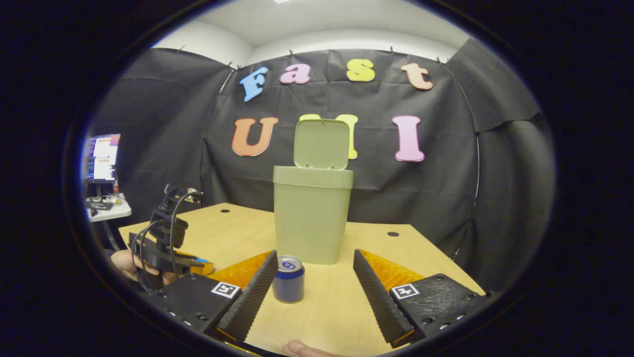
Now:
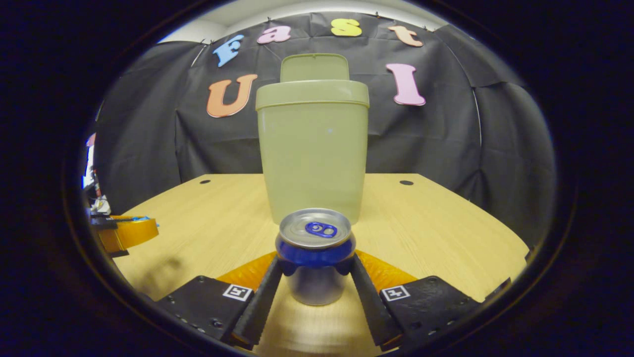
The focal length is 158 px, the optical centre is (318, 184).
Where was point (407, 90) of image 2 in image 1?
[408, 146]
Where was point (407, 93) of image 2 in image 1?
[408, 150]
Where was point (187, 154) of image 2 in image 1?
[210, 181]
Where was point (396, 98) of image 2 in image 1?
[397, 155]
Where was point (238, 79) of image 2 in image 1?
[261, 120]
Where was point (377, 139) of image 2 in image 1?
[375, 192]
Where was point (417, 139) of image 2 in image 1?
[412, 193]
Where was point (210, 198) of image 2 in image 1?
[229, 228]
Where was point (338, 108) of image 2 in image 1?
[328, 192]
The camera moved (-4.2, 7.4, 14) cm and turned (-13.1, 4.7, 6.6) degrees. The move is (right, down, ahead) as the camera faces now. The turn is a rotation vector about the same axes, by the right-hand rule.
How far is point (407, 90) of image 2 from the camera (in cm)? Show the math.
In image 1: (408, 146)
Lens distortion: too large to triangulate
Depth by eye ≈ 53.9 cm
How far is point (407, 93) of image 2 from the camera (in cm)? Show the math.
In image 1: (408, 150)
Lens distortion: too large to triangulate
Depth by eye ≈ 54.5 cm
